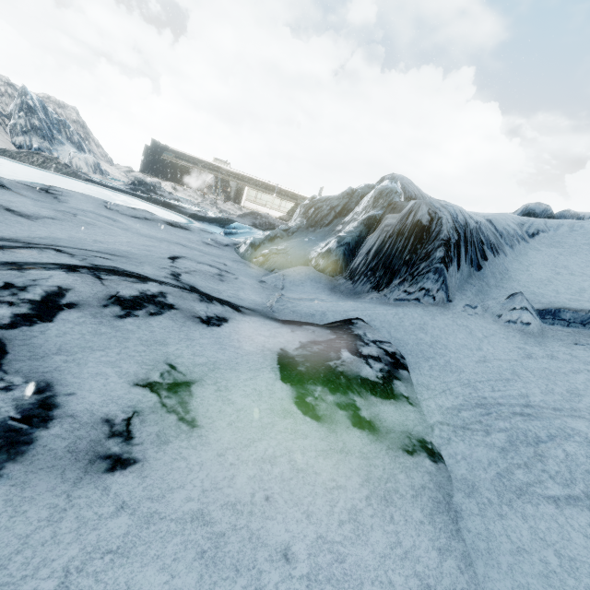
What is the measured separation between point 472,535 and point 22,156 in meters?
25.7

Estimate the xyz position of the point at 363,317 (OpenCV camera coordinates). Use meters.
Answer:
(1.24, 0.41, 5.33)

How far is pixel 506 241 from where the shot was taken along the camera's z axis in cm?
837

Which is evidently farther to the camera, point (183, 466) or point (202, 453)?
point (202, 453)

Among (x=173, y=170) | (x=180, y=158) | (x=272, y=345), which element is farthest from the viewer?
(x=180, y=158)

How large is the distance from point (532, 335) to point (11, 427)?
21.1ft

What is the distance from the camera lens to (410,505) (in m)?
2.15

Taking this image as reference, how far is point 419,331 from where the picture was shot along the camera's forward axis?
4.83m

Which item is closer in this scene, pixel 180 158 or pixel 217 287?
pixel 217 287

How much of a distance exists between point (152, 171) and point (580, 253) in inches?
1751

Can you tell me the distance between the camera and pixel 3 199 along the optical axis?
7.23 metres

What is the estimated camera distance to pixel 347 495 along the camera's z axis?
2088 mm

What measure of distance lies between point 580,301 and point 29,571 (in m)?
8.02

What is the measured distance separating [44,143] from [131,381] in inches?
1317

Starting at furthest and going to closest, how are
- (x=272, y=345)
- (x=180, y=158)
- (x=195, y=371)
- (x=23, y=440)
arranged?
(x=180, y=158)
(x=272, y=345)
(x=195, y=371)
(x=23, y=440)

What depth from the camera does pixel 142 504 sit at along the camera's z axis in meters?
1.64

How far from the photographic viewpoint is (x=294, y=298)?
6766 millimetres

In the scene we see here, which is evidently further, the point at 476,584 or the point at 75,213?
the point at 75,213

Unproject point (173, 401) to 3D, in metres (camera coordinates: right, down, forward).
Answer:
(-0.96, 0.84, 2.33)

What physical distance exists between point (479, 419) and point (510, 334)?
2486 millimetres

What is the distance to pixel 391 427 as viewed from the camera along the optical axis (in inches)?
112

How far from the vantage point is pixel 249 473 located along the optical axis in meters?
2.02

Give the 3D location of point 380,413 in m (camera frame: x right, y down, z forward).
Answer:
(0.86, 1.19, 2.97)
